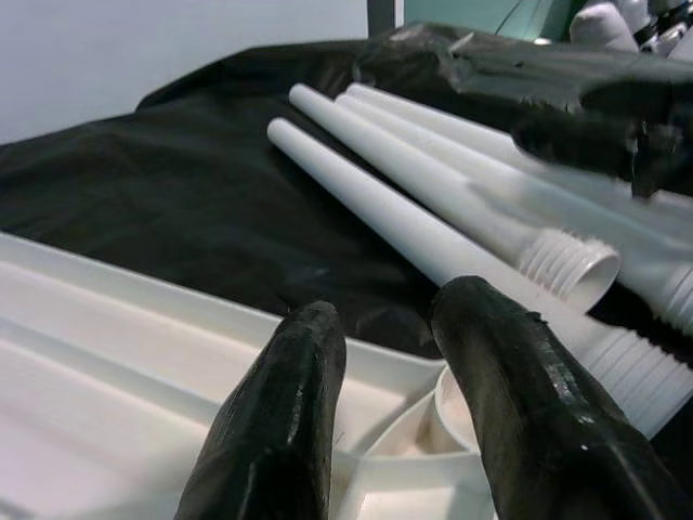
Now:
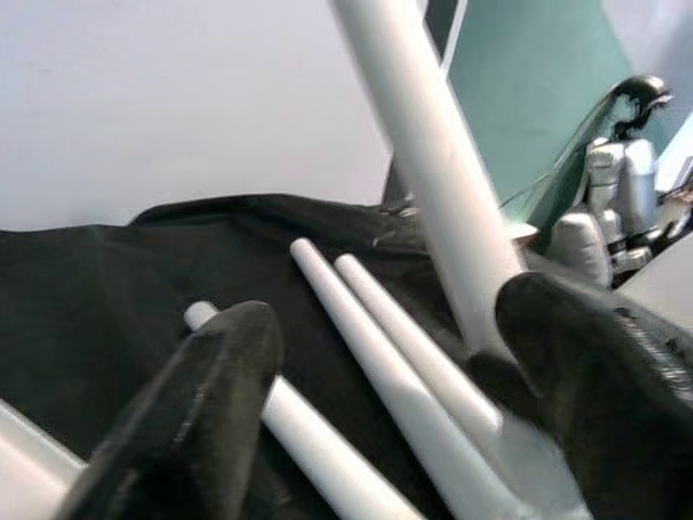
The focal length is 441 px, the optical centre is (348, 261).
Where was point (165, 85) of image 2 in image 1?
out of view
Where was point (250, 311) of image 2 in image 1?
on the gripper
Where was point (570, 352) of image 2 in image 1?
on the gripper
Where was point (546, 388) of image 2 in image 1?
on the gripper
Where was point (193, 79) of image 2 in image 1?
out of view
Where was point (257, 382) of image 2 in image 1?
on the gripper
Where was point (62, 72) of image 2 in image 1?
out of view
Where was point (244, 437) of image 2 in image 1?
on the gripper
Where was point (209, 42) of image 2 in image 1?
out of view
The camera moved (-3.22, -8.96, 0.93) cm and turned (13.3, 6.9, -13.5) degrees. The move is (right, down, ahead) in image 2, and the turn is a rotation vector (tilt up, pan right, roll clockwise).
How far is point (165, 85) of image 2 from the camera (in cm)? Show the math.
In image 1: out of view, so can't triangulate
Estimated depth ~ 51.9 cm
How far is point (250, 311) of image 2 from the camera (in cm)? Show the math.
In image 1: it moves with the camera, so can't triangulate
Estimated depth ~ 9.3 cm
